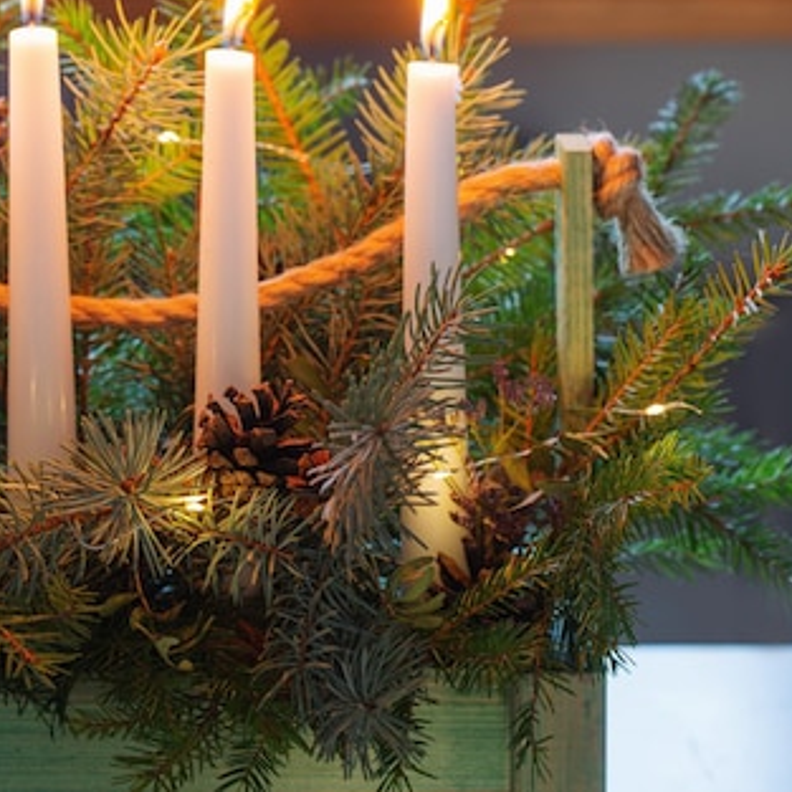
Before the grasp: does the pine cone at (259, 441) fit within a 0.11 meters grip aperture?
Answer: Yes
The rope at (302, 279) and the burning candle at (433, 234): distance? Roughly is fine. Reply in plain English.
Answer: roughly 0.1 meters
